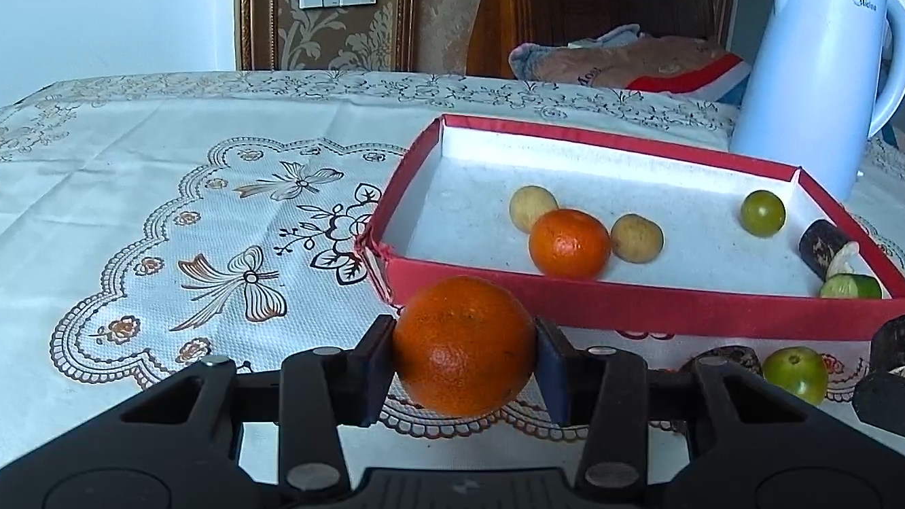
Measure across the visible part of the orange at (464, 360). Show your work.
Actual span ≈ 3.9 cm
Edge pixels: (464, 276), (464, 416)
Span in the image = 416 − 276 = 140 px
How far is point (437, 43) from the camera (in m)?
1.242
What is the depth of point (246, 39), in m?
0.819
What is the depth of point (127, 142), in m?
0.394
